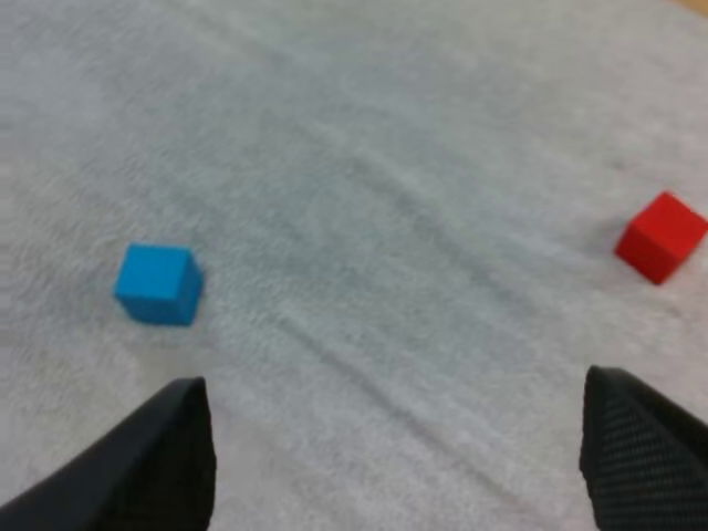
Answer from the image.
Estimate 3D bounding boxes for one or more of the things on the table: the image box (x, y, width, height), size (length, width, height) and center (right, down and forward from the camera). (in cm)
1. blue cube: [114, 243, 90, 82]; [4.6, 4.2, 4.1]; [-12.8, 1.6, 45.5] cm

